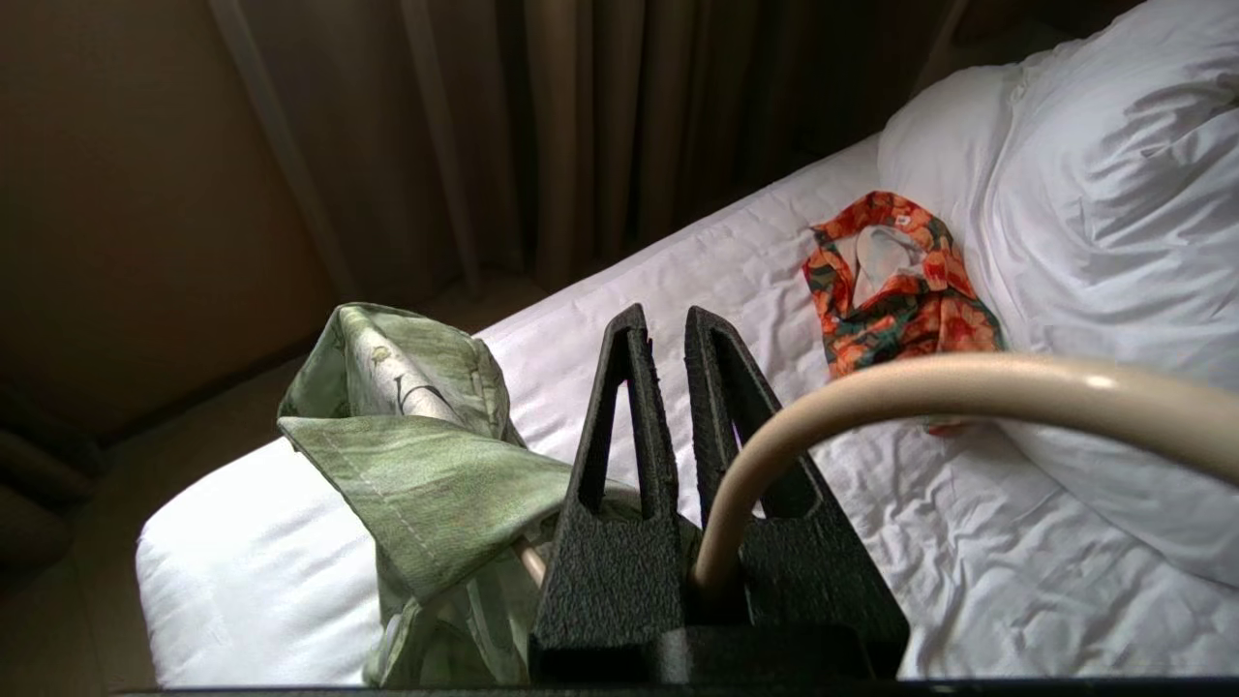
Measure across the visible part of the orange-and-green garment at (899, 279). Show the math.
Physical size ≈ 23.1 cm
Opposite edges: (813, 302), (964, 263)
Size in the image = sqrt((964 - 813)^2 + (302 - 263)^2) = 156 px
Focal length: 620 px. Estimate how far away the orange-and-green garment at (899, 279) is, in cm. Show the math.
Distance from the camera = focal length * physical size / size in the image = 620 * 23.1 / 156 = 91.8 cm
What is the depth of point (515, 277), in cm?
206.4
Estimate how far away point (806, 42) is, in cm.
186.8
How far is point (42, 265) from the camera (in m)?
1.23
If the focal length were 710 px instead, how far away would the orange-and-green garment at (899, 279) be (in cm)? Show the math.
Distance from the camera = focal length * physical size / size in the image = 710 * 23.1 / 156 = 105.1 cm
